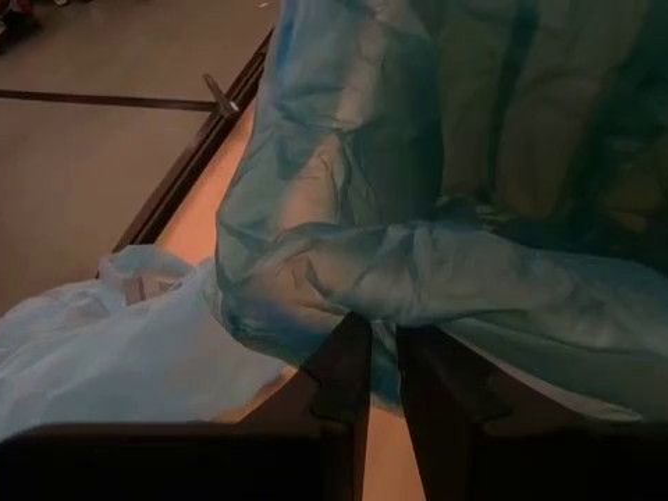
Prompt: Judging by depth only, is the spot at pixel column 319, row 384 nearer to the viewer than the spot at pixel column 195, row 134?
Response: yep

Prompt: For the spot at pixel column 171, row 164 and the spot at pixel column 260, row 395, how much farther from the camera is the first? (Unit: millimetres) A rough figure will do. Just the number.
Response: 1708

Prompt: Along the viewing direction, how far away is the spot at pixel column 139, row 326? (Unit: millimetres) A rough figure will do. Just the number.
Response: 285

